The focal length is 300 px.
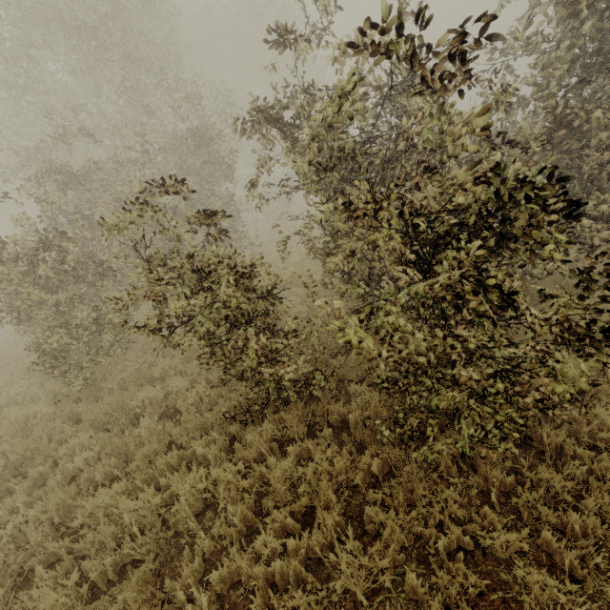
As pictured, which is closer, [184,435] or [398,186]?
[398,186]

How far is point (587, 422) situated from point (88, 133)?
1145cm

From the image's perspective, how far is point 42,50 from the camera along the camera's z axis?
9.30 m

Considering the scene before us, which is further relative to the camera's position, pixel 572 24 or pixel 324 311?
pixel 572 24

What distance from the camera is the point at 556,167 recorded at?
1466 mm

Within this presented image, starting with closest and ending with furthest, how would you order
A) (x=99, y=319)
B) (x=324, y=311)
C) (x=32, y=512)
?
(x=324, y=311), (x=32, y=512), (x=99, y=319)

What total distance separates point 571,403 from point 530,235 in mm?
2364

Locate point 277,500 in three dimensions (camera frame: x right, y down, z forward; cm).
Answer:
(-37, 265, 413)

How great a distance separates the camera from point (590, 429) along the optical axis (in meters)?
3.84

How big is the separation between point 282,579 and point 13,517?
3.94 m

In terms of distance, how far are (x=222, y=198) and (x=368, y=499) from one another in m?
11.0

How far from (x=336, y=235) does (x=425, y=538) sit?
433 cm

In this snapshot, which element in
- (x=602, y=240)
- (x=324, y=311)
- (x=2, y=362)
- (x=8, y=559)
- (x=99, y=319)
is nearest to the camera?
(x=324, y=311)

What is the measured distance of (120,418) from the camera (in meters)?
5.95

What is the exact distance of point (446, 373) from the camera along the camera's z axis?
2.83 metres

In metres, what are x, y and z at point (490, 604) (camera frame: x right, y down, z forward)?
(1.73, 2.80, 2.85)

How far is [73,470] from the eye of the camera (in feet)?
16.4

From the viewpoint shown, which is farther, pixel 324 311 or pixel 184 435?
pixel 184 435

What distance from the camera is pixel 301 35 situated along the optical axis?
3.33m

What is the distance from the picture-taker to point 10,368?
28.4 feet

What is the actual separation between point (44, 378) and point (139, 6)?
13283mm

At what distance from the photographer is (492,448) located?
2.75m

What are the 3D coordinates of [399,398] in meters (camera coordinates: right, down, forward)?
(1.18, 1.17, 3.80)
